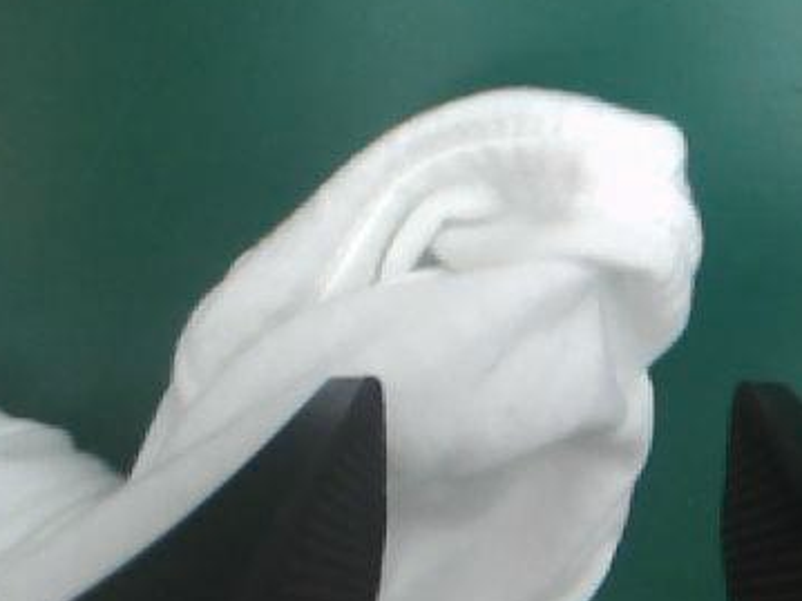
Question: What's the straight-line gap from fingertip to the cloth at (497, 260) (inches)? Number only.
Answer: 1.0

